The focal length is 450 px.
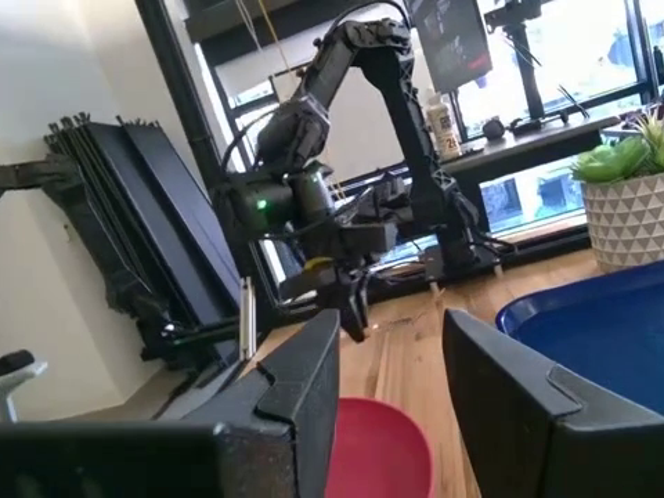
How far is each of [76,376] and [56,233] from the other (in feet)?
3.035

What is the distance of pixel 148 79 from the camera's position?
11.276 ft

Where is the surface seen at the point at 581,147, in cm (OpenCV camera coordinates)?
(60.0, -24.4, 104.6)

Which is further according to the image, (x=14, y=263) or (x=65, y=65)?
(x=65, y=65)

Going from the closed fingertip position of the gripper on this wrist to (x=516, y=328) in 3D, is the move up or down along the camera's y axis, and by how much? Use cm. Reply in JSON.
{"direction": "down", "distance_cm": 7.6}

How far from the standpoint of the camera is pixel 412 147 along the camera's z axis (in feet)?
2.313

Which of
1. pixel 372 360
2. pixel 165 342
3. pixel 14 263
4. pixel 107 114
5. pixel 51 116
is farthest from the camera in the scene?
pixel 107 114

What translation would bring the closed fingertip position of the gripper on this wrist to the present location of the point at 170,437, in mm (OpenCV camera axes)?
(-28, -4, -73)

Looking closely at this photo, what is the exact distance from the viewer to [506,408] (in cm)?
7.1

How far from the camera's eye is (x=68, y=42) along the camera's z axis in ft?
10.771

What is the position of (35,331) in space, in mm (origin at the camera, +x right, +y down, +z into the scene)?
(-1849, 515, 2880)

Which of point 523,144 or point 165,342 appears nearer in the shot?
point 165,342

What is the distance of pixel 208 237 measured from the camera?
11.258 ft

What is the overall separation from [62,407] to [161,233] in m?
1.293

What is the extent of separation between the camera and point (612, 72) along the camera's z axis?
3298mm

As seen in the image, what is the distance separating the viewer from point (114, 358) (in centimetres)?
298.9

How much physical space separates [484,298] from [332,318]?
603 millimetres

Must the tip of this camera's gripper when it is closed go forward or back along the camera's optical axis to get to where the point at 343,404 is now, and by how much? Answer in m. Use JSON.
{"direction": "forward", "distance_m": 0.344}

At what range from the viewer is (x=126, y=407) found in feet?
9.403

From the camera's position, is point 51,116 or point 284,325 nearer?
point 284,325

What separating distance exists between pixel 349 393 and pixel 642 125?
0.505 m

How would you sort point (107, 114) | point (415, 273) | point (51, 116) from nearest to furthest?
1. point (415, 273)
2. point (51, 116)
3. point (107, 114)

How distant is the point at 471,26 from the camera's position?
113.8 cm

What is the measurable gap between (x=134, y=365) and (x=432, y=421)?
10.195 feet

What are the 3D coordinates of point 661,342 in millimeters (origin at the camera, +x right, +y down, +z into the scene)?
(316, 90, 411)

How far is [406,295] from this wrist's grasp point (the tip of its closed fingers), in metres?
0.679

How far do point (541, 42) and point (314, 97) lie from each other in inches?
138.70
